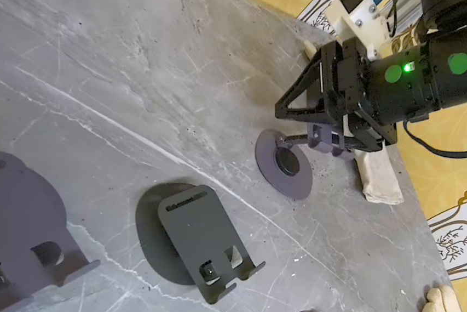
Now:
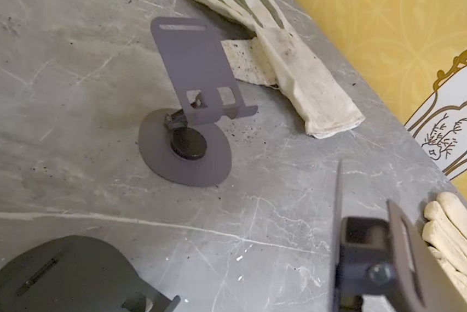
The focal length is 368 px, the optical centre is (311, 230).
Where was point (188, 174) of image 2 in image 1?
[279, 182]
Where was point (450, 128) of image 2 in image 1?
[461, 238]
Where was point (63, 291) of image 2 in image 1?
[192, 221]
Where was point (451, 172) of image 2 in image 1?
[452, 274]
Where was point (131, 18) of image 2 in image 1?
[269, 55]
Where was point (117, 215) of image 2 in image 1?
[229, 188]
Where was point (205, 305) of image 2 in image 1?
[267, 282]
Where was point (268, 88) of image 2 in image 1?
hidden
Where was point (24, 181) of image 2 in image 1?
[180, 134]
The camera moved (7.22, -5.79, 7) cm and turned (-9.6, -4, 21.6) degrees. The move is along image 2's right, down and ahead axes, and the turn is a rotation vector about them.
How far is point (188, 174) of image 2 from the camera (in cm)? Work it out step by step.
Match in image 1: (279, 182)
Lens distortion: small
With the camera's turn undone = (279, 182) rotated by (9.6, 4, -21.6) degrees = (276, 130)
Parallax in x = 276 - 188 = 88 px
Pixels from centre = 276 - 311 = -35 px
Depth = (focal length · move right - pixels from centre · move ahead) / parallax = (368 · 7.22 - (-35) · 7) / 88 = (2656.96 - (-245)) / 88 = 2901.96 / 88 = 33.0 cm
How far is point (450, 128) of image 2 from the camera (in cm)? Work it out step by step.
Match in image 1: (461, 238)
Lens distortion: small, but non-square pixels can throw off triangulation
Depth by eye ≈ 59.4 cm
